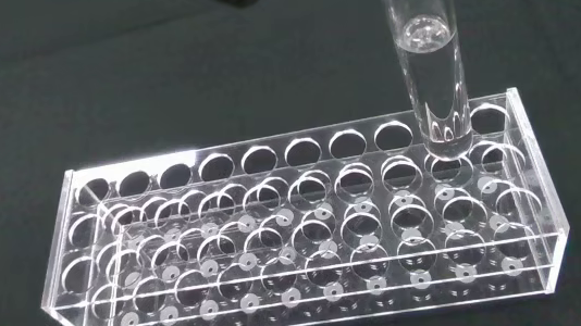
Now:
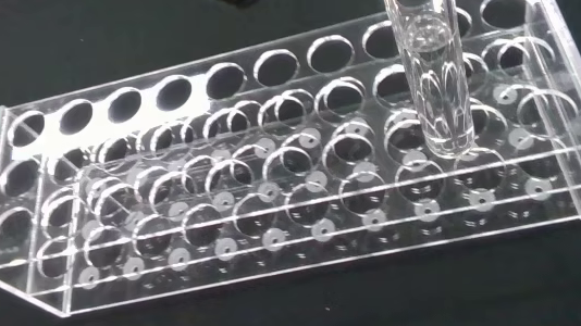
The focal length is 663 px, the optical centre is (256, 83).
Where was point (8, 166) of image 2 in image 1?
[75, 221]
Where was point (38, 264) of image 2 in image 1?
[92, 307]
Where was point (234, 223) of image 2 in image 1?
[261, 281]
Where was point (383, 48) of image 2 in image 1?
[390, 142]
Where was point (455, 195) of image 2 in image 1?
[444, 267]
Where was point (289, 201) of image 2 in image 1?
[308, 265]
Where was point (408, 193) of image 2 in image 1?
[405, 264]
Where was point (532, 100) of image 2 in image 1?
[509, 194]
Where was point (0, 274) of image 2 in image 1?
[65, 313]
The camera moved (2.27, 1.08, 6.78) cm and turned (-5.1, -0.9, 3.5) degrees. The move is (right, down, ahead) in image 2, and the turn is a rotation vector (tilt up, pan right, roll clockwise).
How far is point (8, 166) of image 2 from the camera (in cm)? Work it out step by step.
Match in image 1: (75, 221)
Lens distortion: small
Corrected for the turn = (75, 221) rotated by (5.1, 0.9, -3.5) degrees = (96, 170)
Shift in x = 96 - 8 = 88 px
Pixels from centre = 96 - 256 = -160 px
Depth = (focal length · move right - pixels from centre · move ahead) / shift = (663 · 2.27 - (-160) · 6.78) / 88 = (1505.01 - (-1084.8)) / 88 = 2589.81 / 88 = 29.4 cm
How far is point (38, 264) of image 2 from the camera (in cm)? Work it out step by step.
Match in image 1: (92, 307)
Lens distortion: small
Corrected for the turn = (92, 307) rotated by (5.1, 0.9, -3.5) degrees = (119, 251)
Shift in x = 119 - 38 = 81 px
Pixels from centre = 119 - 256 = -137 px
Depth = (focal length · move right - pixels from centre · move ahead) / shift = (663 · 2.27 - (-137) · 6.78) / 81 = (1505.01 - (-928.86)) / 81 = 2433.87 / 81 = 30.0 cm
